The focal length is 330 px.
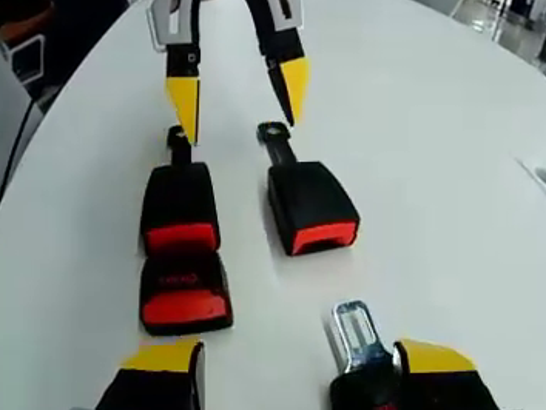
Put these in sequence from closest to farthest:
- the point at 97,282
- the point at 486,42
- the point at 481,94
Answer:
1. the point at 97,282
2. the point at 481,94
3. the point at 486,42

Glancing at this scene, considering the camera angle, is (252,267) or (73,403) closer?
(73,403)

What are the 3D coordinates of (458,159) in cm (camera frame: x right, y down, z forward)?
(21.2, -5.3, 32.9)

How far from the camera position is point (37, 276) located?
18.9cm

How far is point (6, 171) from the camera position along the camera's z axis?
0.274 meters

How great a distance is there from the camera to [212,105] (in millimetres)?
362

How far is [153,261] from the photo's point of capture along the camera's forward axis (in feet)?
0.604

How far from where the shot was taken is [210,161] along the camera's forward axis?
28.9cm

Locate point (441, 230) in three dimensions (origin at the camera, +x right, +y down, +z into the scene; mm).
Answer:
(143, 22, 251)

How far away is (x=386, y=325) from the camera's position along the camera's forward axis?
0.621 ft

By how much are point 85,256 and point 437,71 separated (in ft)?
1.986

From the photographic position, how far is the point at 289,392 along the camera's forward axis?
0.158 meters

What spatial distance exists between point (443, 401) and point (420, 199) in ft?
0.775

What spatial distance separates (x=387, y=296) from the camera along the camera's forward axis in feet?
0.672

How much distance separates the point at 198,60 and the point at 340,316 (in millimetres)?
186

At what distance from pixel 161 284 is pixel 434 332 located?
0.568ft

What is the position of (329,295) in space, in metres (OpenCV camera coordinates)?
(0.036, 0.058, 0.204)

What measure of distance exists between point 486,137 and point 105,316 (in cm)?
47.9

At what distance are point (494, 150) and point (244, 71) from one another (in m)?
0.363

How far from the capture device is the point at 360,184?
0.928 ft

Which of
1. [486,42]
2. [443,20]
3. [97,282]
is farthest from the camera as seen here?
[443,20]

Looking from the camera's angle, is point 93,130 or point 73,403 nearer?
point 73,403

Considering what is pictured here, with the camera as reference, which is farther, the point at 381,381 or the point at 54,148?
the point at 54,148
